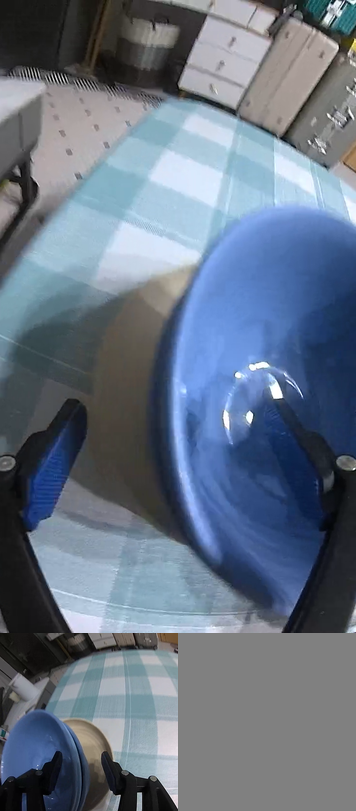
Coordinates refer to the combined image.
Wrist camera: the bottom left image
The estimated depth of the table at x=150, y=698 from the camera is 8.2 inches.
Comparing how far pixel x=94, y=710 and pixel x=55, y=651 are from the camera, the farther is pixel x=55, y=651.
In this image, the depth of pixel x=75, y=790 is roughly 3.0 inches.
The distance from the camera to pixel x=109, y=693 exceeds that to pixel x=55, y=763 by 7.0 inches.
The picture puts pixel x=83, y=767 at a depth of 3.7 inches.
